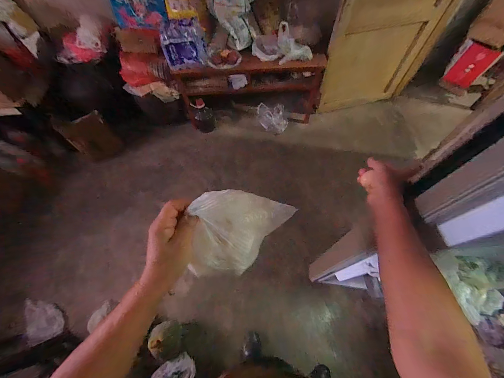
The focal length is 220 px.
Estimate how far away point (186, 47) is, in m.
1.29
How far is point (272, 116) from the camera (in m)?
1.72
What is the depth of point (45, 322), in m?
1.19
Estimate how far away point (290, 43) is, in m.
1.33
